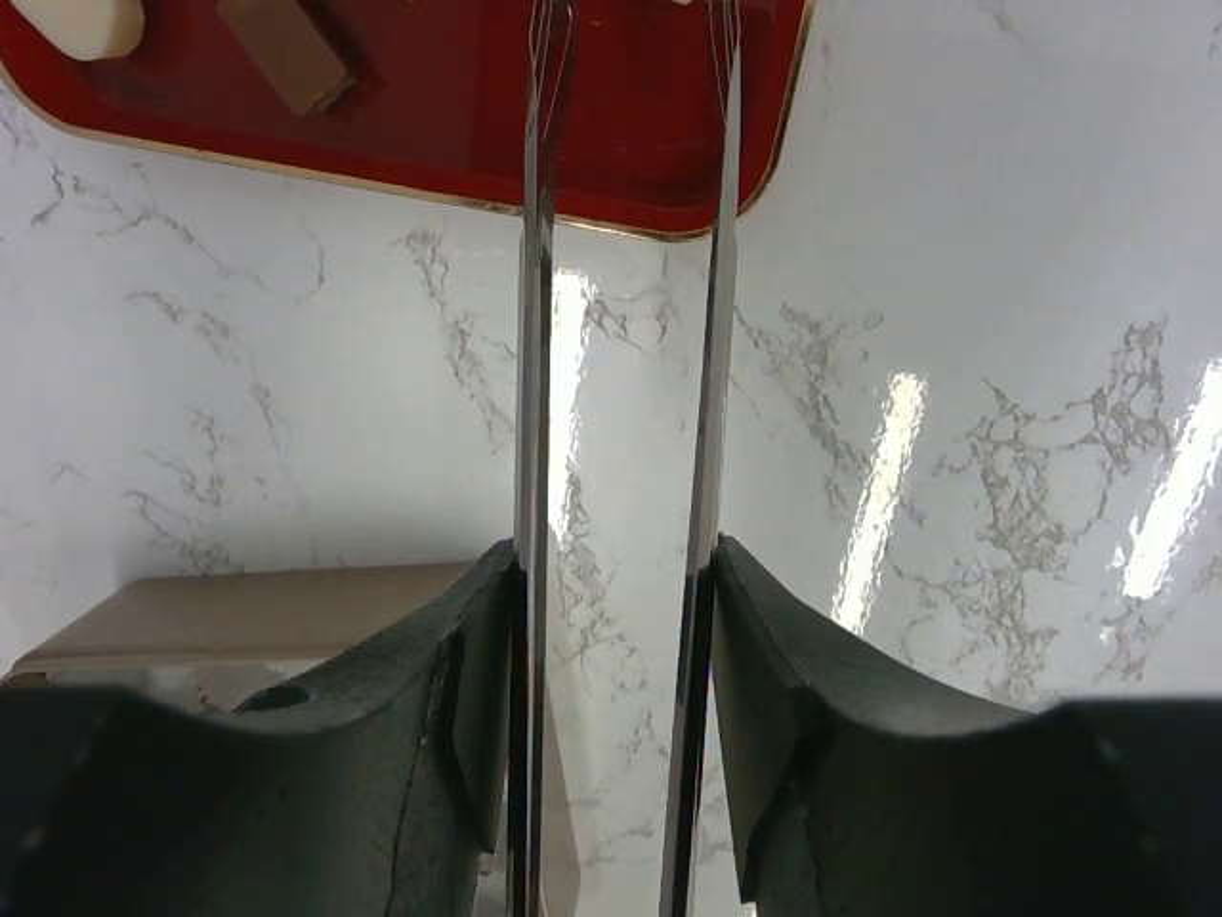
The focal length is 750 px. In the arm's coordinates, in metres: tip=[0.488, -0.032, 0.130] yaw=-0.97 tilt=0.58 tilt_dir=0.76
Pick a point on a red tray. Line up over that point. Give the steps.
Red tray: at (426, 125)
Where the gripper would land: (653, 413)
Offset right in the image ≈ -0.071 m
Offset up in the image ≈ 0.094 m
Image right, in the arm's axes = (cos(yaw), sin(yaw)) = (cos(-0.97), sin(-0.97)) = (0.565, -0.825)
Image up, in the arm's axes = (-sin(yaw), cos(yaw)) = (0.825, 0.565)
Move = offset right × image right + offset up × image up = -0.071 × (0.565, -0.825) + 0.094 × (0.825, 0.565) = (0.037, 0.112) m
New position = tip + move = (0.488, -0.032) + (0.037, 0.112) = (0.525, 0.080) m
Distance to move = √(0.037² + 0.112²) = 0.118 m
Lined up already (within 0.02 m)? 0.118 ≥ 0.02, so no
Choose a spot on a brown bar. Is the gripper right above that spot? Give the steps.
Brown bar: at (302, 67)
Where the gripper would land: (653, 413)
Offset right in the image ≈ -0.102 m
Offset up in the image ≈ 0.108 m
Image right, in the arm's axes = (cos(yaw), sin(yaw)) = (cos(-0.97), sin(-0.97)) = (0.565, -0.825)
Image up, in the arm's axes = (-sin(yaw), cos(yaw)) = (0.825, 0.565)
Move = offset right × image right + offset up × image up = -0.102 × (0.565, -0.825) + 0.108 × (0.825, 0.565) = (0.031, 0.145) m
New position = tip + move = (0.488, -0.032) + (0.031, 0.145) = (0.519, 0.113) m
Distance to move = √(0.031² + 0.145²) = 0.148 m
Lined up (within 0.02 m)? 0.148 ≥ 0.02, so no
